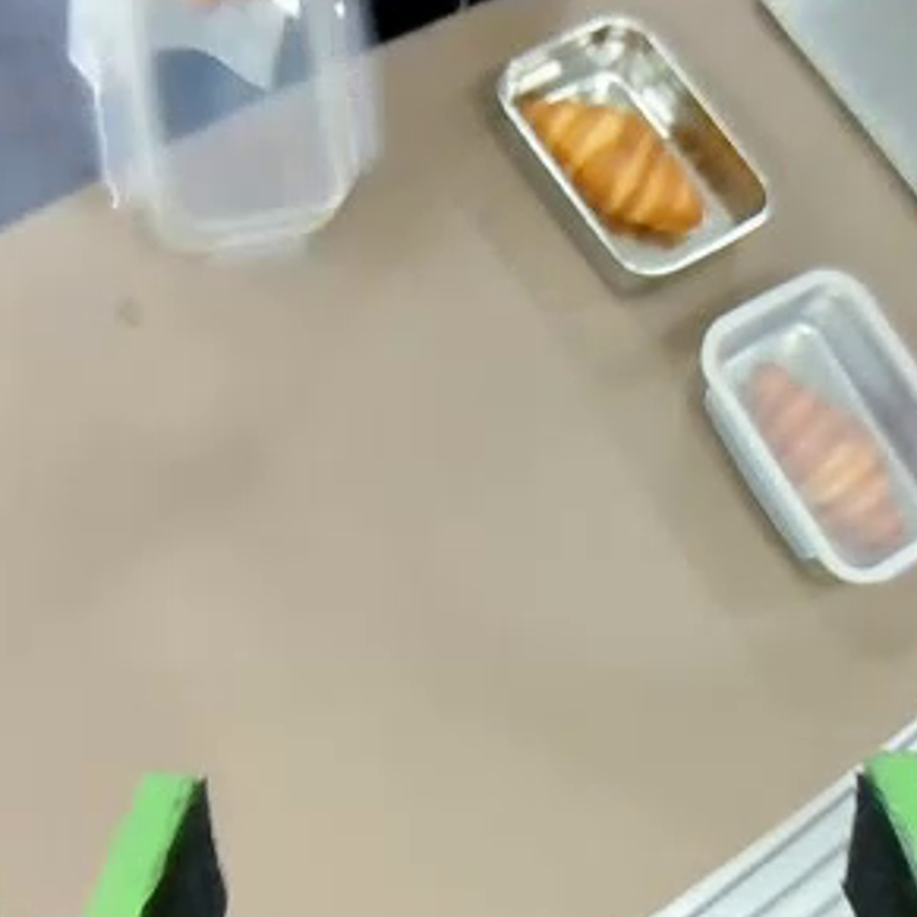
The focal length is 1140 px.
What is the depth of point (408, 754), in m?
0.658
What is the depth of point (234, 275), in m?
0.720
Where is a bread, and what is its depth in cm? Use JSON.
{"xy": [631, 178], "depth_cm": 74.5}
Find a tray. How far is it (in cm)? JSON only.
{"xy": [609, 64], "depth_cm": 79.2}
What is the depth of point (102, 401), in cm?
68.5
